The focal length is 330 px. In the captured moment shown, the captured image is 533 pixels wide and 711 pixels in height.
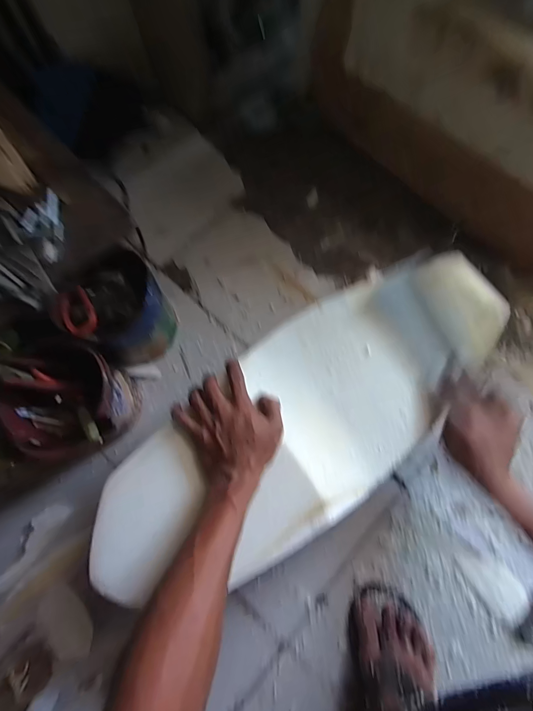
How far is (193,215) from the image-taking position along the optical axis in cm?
64.0

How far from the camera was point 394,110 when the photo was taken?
62.5cm

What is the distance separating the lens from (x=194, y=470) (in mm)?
437

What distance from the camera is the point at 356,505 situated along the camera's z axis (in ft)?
1.48

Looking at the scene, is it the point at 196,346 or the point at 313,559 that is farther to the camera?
the point at 196,346

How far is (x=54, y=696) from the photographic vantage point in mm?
444

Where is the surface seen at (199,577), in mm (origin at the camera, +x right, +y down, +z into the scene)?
(-59, 196, 295)

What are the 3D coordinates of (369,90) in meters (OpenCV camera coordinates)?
(0.193, -0.498, 0.625)

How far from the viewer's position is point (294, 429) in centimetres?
45.4

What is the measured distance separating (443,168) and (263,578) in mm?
792

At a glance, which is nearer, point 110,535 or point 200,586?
point 200,586

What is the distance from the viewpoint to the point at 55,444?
476 mm

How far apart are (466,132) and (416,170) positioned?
0.11 metres

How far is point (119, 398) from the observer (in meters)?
0.48

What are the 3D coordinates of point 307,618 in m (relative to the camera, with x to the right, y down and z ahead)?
(0.062, 0.399, 0.505)

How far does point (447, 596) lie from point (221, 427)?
0.45 m

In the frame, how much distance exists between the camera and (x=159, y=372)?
0.59 m

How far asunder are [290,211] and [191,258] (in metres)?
0.23

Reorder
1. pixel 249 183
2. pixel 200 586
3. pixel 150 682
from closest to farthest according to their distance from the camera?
pixel 150 682
pixel 200 586
pixel 249 183

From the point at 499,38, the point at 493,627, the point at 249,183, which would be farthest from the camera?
the point at 249,183

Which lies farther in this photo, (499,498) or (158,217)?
(158,217)

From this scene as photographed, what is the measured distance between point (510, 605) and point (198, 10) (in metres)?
1.09

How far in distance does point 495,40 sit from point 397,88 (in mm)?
162
